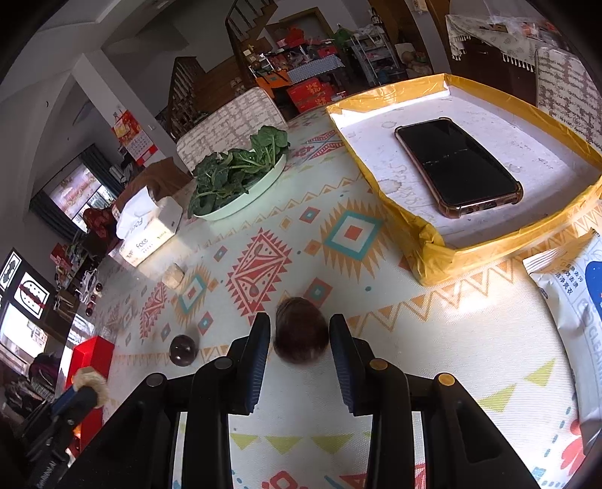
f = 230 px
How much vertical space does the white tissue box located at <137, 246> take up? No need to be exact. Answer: Its top is 0.05 metres up.
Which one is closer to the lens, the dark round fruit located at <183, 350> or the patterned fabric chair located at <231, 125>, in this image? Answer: The dark round fruit is closest.
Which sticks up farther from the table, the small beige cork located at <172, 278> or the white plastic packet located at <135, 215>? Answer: It's the white plastic packet.
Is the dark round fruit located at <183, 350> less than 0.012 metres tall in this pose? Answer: no
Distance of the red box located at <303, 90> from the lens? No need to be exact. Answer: The depth is 1.63 metres.
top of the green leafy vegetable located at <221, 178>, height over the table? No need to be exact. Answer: It reaches 0.06 metres.
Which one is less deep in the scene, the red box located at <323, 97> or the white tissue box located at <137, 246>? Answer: The white tissue box is closer to the camera.
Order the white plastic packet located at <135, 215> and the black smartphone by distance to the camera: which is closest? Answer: The black smartphone sits closer.
